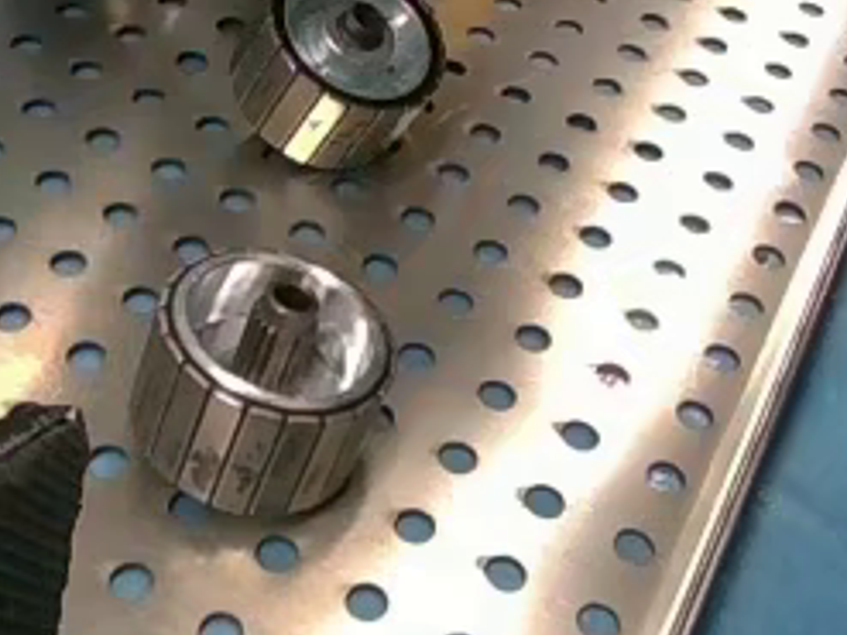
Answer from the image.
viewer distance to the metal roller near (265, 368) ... 0.207 meters.
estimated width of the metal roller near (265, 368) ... 0.036 meters.
